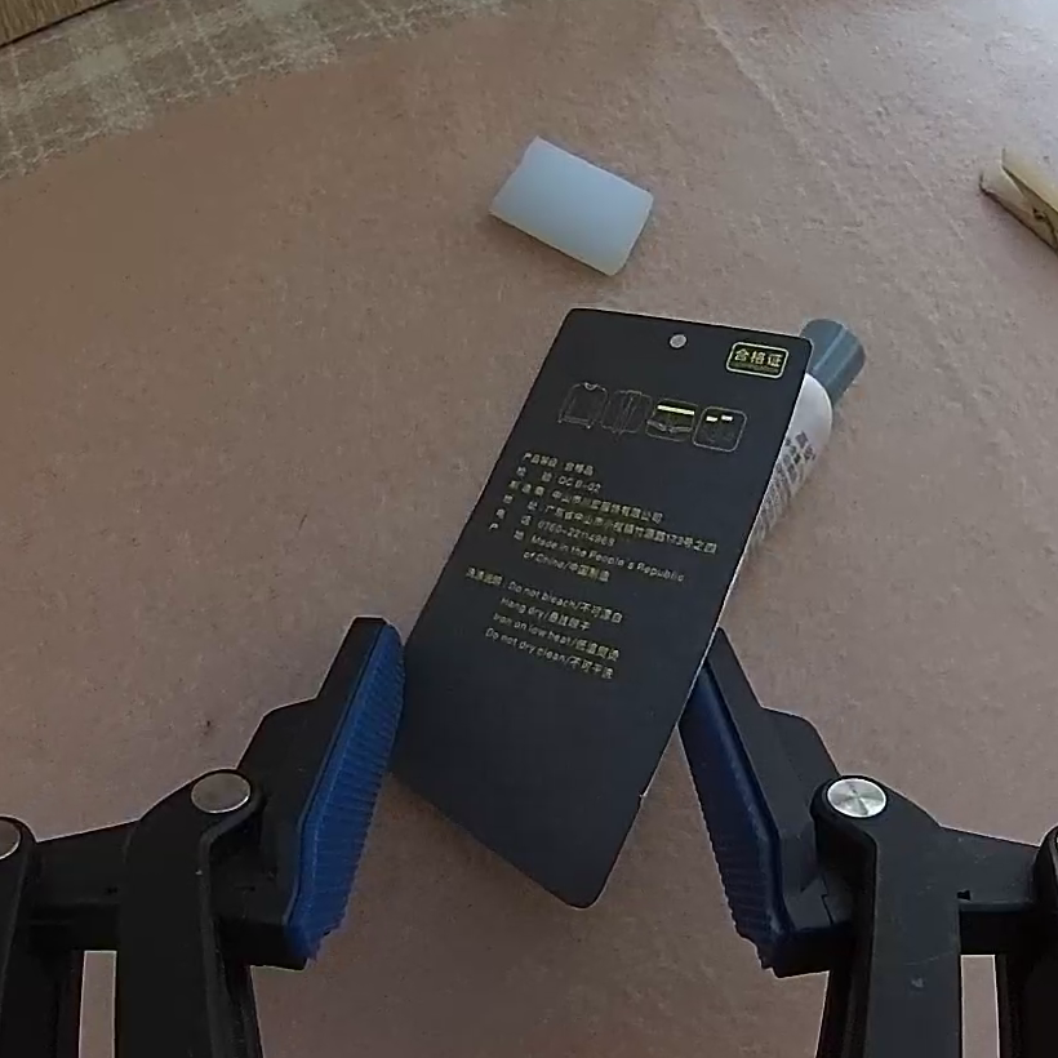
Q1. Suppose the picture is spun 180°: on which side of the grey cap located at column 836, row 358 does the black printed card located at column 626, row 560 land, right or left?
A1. right

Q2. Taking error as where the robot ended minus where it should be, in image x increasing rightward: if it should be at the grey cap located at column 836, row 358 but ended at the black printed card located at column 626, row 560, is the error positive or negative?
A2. negative

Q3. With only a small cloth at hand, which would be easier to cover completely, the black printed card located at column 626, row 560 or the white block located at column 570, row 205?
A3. the white block

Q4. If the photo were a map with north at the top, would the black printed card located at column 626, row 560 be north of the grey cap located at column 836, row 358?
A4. no

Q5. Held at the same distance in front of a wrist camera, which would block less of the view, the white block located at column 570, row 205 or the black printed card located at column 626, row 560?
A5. the white block

